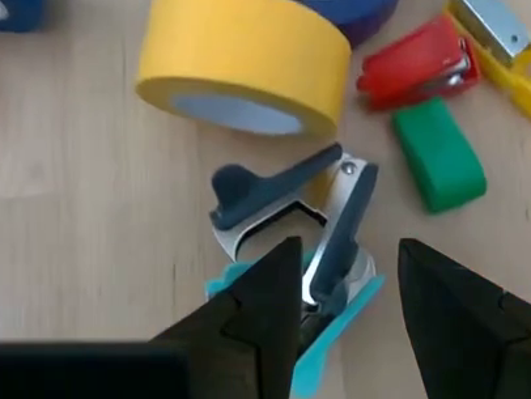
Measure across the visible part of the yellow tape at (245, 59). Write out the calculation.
Real size ≈ 5.5 cm
Edges: (145, 37), (346, 80)
Size in pixels = √((346 − 145)² + (80 − 37)²) = 206 px
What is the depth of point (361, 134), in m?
0.158
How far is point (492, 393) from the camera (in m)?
0.062
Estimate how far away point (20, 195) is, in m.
0.159
